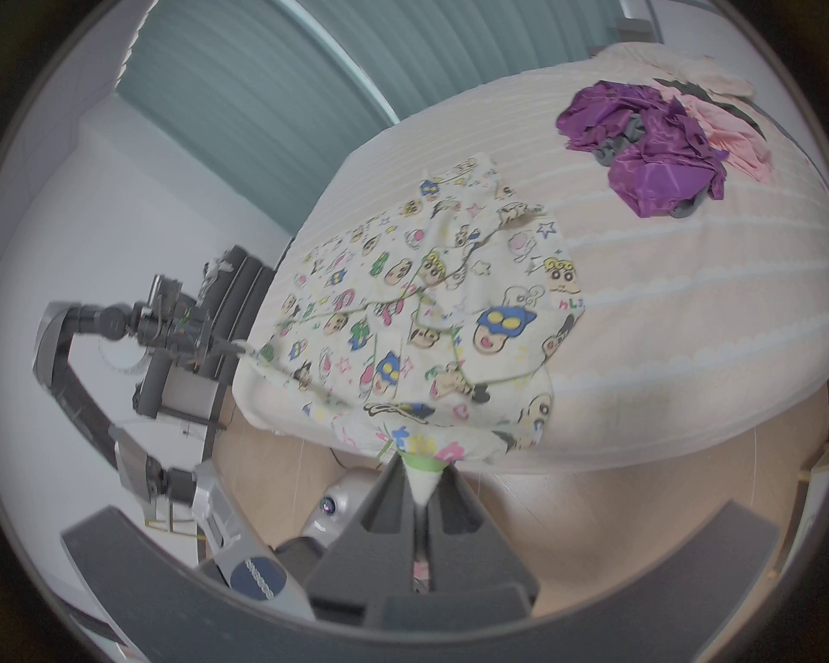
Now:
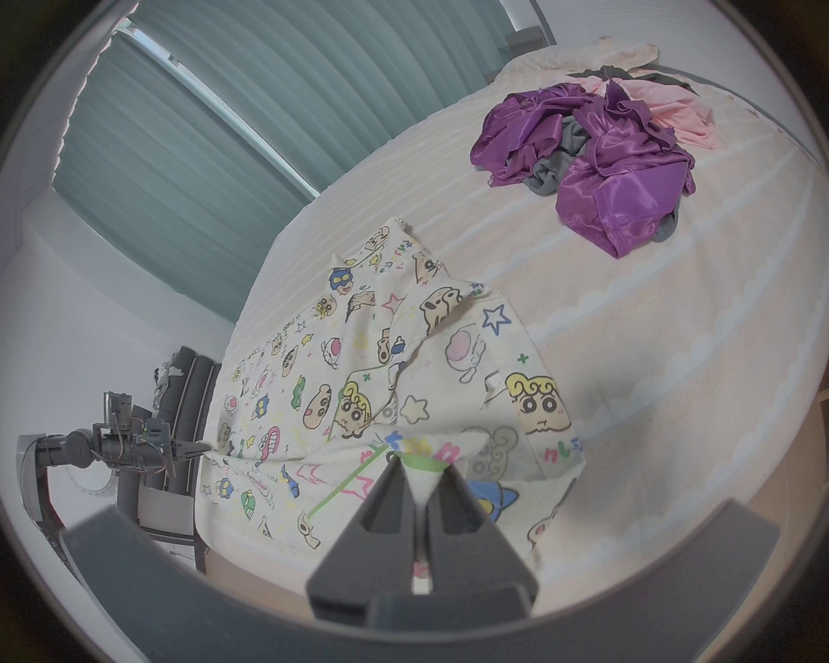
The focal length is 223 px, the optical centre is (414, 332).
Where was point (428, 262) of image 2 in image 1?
[506, 188]
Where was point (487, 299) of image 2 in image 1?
[543, 217]
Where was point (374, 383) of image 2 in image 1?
[451, 256]
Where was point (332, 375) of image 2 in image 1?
[413, 253]
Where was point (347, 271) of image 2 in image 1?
[435, 185]
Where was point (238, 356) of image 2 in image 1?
[310, 245]
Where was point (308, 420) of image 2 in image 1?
[389, 279]
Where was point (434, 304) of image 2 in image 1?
[508, 210]
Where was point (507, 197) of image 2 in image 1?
[576, 159]
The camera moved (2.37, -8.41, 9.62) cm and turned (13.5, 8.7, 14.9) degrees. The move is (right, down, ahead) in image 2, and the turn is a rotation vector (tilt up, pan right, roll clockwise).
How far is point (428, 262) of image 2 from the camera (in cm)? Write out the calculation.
In image 1: (506, 188)
Lens distortion: too large to triangulate
Depth by eye ~ 24.6 cm
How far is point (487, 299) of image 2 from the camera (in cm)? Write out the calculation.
In image 1: (543, 217)
Lens distortion: too large to triangulate
Depth by eye ~ 18.6 cm
